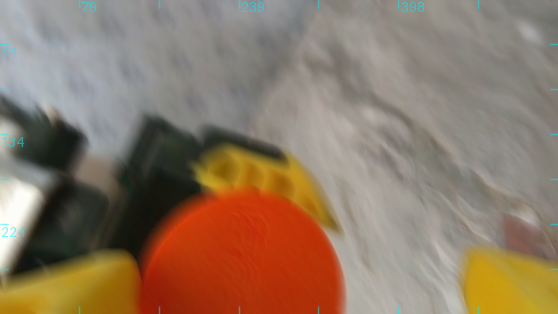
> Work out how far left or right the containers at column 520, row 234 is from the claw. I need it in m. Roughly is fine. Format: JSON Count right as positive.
{"right_m": 0.15}
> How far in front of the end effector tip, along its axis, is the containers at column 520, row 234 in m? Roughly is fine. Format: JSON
{"estimate_m": 0.14}
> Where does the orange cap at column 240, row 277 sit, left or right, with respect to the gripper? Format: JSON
{"estimate": "left"}
